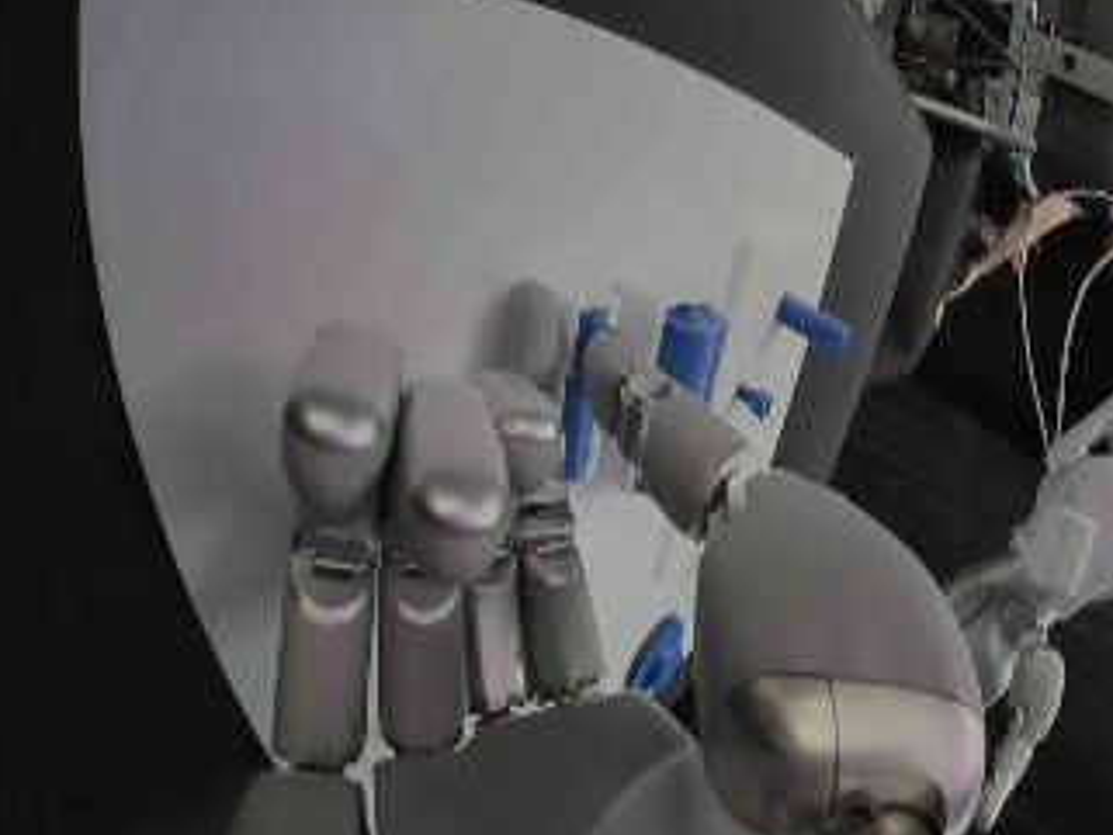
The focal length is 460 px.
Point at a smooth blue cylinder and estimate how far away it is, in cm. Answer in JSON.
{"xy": [691, 334], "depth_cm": 14.9}
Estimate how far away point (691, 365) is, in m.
0.15
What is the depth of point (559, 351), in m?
0.14
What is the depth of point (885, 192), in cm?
38.0
